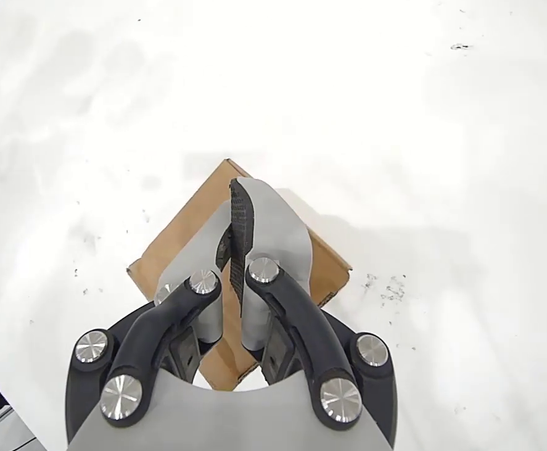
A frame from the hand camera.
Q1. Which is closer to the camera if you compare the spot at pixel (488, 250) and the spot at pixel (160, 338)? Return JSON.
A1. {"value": "spot at pixel (160, 338)"}

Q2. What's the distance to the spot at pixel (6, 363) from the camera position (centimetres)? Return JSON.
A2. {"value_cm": 27.3}

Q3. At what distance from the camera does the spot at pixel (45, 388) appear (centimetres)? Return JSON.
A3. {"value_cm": 25.9}

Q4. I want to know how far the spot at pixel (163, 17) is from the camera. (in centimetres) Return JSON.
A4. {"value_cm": 24.9}

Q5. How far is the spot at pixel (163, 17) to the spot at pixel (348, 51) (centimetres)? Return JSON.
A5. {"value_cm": 17.8}

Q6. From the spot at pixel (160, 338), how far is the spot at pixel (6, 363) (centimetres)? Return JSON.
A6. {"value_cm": 33.3}

